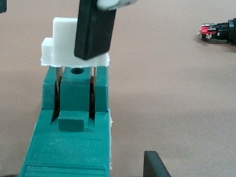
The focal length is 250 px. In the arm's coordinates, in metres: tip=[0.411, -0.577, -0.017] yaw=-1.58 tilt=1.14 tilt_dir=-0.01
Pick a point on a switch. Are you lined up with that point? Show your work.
Switch: pixel (66, 171)
Where the gripper would land if it went straight down: (71, 165)
Offset right in the image ≈ 0.000 m
Offset up in the image ≈ -0.033 m
Image right, in the arm's axes = (cos(yaw), sin(yaw)) = (cos(-1.58), sin(-1.58)) = (-0.009, -1.000)
Image up, in the arm's axes = (-sin(yaw), cos(yaw)) = (1.000, -0.009)
Move = offset right × image right + offset up × image up = 0.000 × (-0.009, -1.000) + (-0.033) × (1.000, -0.009) = (-0.033, 0.000) m
Target = tip + move = (0.411, -0.577) + (-0.033, 0.000) = (0.378, -0.577) m
Distance to move = √((-0.033)² + 0.000²) = 0.033 m
Lined up (within 0.02 m)? 0.033 ≥ 0.02, so no
